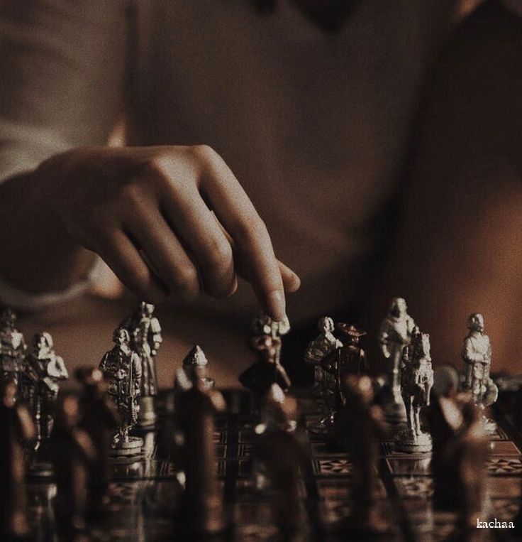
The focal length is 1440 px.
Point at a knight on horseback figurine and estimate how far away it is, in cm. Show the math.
Location: (415, 393)
Edge pixels: (412, 451), (418, 327)
Size in the image = √((418 - 412)² + (451 - 327)²) = 124 px
Actual size ≈ 5.5 cm
Depth = focal length · actual size / size in the image = 1440 · 5.5 / 124 = 63.9 cm
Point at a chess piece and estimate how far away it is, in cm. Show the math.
Location: (200, 458)
Edge pixels: (197, 367), (203, 535)
Size in the image = √((203 - 197)² + (535 - 367)²) = 168 px
Actual size ≈ 6.4 cm
Depth = focal length · actual size / size in the image = 1440 · 6.4 / 168 = 54.9 cm
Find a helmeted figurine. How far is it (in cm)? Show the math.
Location: (123, 388)
Edge pixels: (119, 327), (128, 454)
Size in the image = √((128 - 119)² + (454 - 327)²) = 127 px
Actual size ≈ 5.7 cm
Depth = focal length · actual size / size in the image = 1440 · 5.7 / 127 = 64.6 cm
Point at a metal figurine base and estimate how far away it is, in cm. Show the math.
Location: (413, 442)
Edge pixels: (395, 440), (432, 444)
Size in the image = √((432 - 395)² + (444 - 440)²) = 37 px
Actual size ≈ 1.6 cm
Depth = focal length · actual size / size in the image = 1440 · 1.6 / 37 = 62.3 cm
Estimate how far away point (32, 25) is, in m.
0.878
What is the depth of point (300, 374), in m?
0.867
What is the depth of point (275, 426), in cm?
55.1
